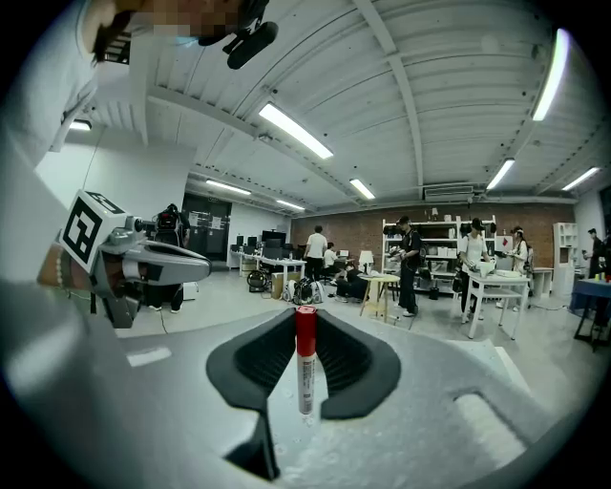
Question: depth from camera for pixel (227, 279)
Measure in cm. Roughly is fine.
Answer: 367 centimeters

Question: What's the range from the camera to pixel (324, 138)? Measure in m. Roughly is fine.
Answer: 2.03 meters

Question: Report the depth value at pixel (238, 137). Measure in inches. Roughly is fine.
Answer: 79 inches

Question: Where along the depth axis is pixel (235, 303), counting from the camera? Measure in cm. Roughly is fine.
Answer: 230 centimeters

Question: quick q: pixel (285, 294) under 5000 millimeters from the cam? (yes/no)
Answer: yes

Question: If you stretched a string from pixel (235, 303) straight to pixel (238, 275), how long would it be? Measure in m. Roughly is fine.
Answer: 2.19 meters

